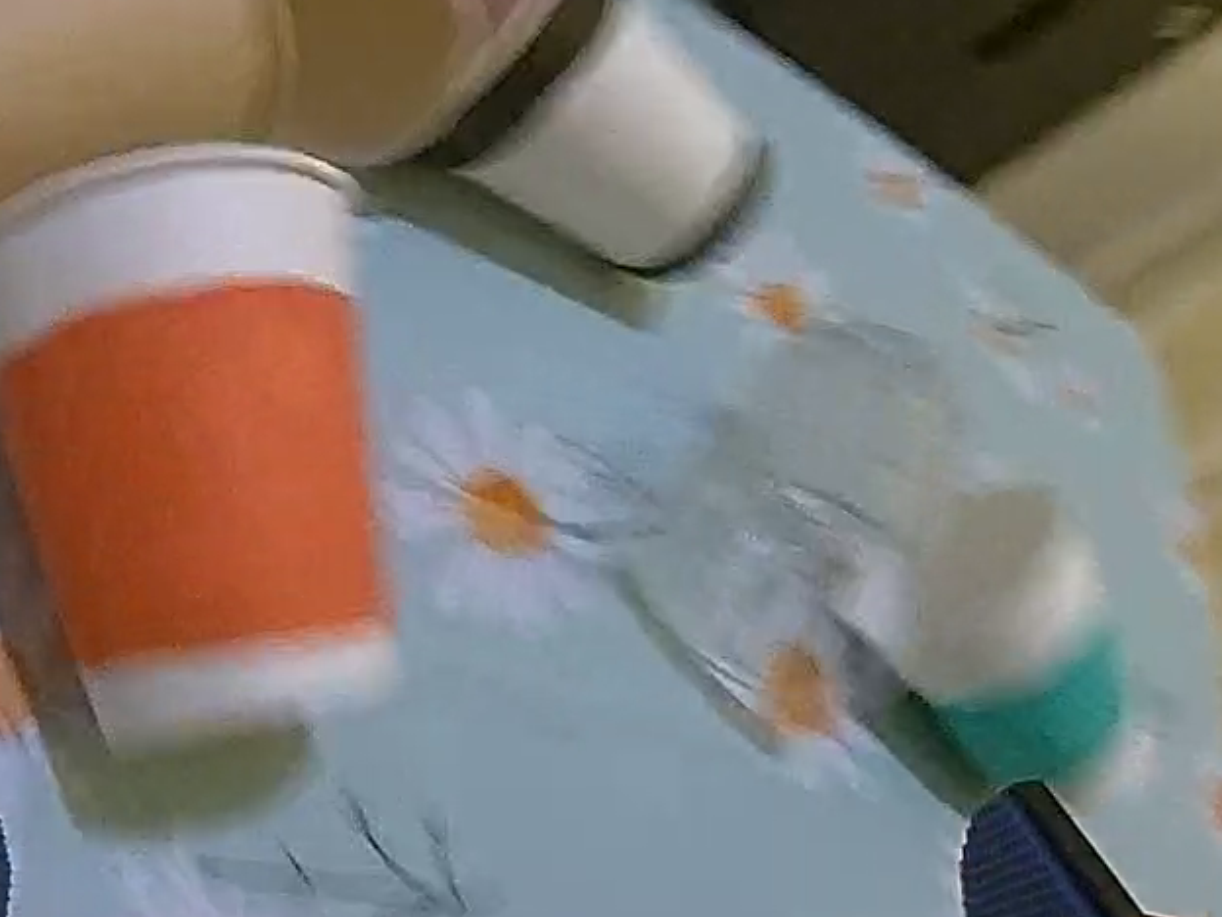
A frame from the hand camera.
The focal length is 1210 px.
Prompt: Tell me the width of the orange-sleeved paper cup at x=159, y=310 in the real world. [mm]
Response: The orange-sleeved paper cup at x=159, y=310 is roughly 61 millimetres across.

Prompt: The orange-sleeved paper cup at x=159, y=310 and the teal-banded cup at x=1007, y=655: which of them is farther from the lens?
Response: Looking at the orange-sleeved paper cup at x=159, y=310 and the teal-banded cup at x=1007, y=655, the one further back is the teal-banded cup.

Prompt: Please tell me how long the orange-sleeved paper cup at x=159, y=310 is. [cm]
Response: At its longest, the orange-sleeved paper cup at x=159, y=310 measures roughly 10 centimetres.

